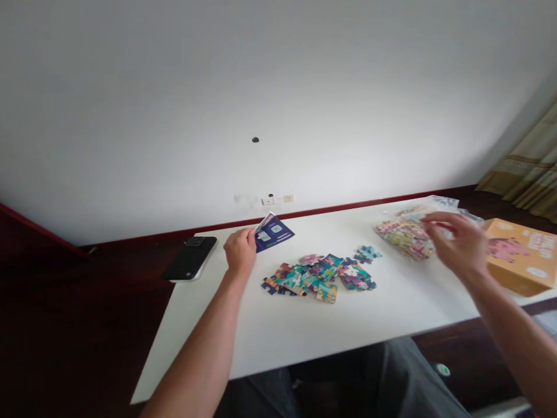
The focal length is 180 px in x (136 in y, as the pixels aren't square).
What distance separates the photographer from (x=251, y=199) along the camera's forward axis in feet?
4.94

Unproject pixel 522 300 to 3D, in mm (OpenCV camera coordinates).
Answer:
(497, 246, 324)

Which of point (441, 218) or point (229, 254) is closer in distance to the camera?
point (441, 218)

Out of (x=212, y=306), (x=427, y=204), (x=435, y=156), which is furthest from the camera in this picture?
(x=435, y=156)

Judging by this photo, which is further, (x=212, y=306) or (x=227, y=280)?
(x=227, y=280)

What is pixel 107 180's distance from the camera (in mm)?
2192

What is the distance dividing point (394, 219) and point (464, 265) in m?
0.29

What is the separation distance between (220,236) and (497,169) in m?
2.50

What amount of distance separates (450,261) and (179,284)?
1.900 feet

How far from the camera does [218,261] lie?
0.54 meters

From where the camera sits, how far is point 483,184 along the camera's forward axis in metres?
1.62

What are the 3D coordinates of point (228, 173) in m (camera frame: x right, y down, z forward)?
(-0.387, -0.365, 1.451)

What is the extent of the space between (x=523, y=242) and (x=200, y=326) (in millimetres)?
730

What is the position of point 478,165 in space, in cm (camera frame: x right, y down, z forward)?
(186.2, -53.8, 151.3)

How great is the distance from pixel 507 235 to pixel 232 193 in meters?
1.46

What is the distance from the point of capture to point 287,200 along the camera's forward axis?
1.53 meters

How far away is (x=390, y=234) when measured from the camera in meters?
0.49

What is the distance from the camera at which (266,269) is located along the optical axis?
1.543ft

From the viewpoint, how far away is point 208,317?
13.40 inches

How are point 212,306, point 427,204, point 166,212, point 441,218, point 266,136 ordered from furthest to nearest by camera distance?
point 166,212 → point 266,136 → point 427,204 → point 212,306 → point 441,218

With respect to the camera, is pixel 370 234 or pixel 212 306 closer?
pixel 212 306

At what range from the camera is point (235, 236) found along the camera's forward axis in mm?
463

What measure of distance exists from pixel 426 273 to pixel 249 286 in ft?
1.37
